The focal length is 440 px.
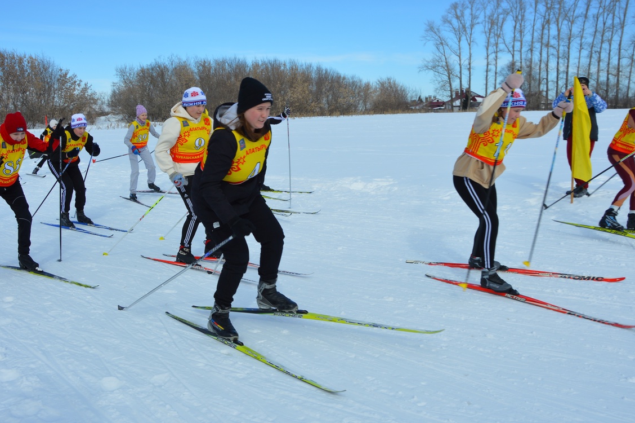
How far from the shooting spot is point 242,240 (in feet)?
9.96

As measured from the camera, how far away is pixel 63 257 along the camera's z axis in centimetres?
550

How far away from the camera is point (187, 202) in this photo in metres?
5.23

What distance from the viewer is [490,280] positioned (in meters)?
4.03

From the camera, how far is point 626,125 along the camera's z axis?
236 inches

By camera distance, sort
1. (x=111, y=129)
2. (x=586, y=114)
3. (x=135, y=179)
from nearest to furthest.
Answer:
(x=586, y=114)
(x=135, y=179)
(x=111, y=129)

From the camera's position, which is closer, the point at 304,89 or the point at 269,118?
the point at 269,118

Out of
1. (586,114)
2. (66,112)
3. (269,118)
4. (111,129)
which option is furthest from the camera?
(66,112)

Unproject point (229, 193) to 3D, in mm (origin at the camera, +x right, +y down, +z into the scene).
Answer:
(-601, -125, 2989)

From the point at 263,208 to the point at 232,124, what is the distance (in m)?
0.69

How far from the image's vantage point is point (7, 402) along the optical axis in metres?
2.45

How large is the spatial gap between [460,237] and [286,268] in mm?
2537

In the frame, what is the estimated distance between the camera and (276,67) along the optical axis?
45.4 metres

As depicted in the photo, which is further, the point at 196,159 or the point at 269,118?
the point at 196,159

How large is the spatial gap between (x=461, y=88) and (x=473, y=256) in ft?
124

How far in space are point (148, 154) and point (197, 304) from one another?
7254 mm

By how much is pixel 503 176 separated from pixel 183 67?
39644 mm

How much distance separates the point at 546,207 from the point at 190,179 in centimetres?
462

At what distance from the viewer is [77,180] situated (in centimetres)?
749

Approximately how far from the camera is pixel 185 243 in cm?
528

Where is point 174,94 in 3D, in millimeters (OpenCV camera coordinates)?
(-13182, -10734, 40217)

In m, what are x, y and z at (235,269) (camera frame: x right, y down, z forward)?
(-0.57, 0.41, 3.07)

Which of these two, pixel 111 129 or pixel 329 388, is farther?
pixel 111 129
